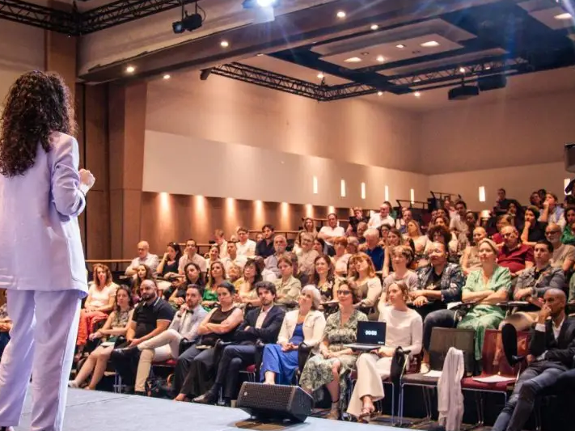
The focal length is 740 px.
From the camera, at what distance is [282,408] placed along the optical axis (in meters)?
3.10

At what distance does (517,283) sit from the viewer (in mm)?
6034

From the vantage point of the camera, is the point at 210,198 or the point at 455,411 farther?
the point at 210,198

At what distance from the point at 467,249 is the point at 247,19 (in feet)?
13.3

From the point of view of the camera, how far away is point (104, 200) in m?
12.1

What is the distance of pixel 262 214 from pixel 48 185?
40.4 feet

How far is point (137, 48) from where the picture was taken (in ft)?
35.2

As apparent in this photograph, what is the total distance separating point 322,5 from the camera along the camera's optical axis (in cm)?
876

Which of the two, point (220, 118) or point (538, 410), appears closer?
point (538, 410)

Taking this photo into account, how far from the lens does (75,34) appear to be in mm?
11330

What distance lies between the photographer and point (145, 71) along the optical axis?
35.8 feet

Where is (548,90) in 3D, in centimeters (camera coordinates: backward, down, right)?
(-1707, -281, 590)

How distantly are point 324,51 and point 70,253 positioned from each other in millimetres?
11614

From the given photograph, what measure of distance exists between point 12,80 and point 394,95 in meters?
9.23

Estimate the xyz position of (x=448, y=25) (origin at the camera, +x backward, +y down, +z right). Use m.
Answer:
(-12.34, -3.11, 2.63)

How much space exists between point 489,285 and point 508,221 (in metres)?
4.13

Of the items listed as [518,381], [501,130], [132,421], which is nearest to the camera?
[132,421]

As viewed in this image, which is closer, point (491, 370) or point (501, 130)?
point (491, 370)

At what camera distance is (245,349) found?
6.06 meters

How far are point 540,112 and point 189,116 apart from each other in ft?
28.0

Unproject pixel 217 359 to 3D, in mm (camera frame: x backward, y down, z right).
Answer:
(-6193, 1205, -582)

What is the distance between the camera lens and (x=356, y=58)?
14.2m

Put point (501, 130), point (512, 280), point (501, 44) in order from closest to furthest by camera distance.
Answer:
point (512, 280) < point (501, 44) < point (501, 130)
